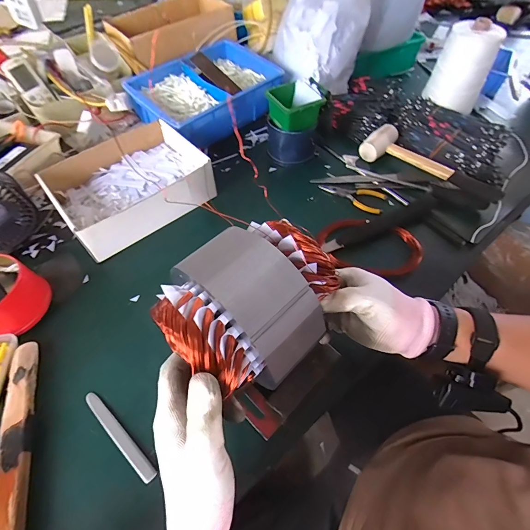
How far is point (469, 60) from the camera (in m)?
0.640
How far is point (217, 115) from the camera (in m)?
0.669
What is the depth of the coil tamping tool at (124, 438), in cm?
36.9
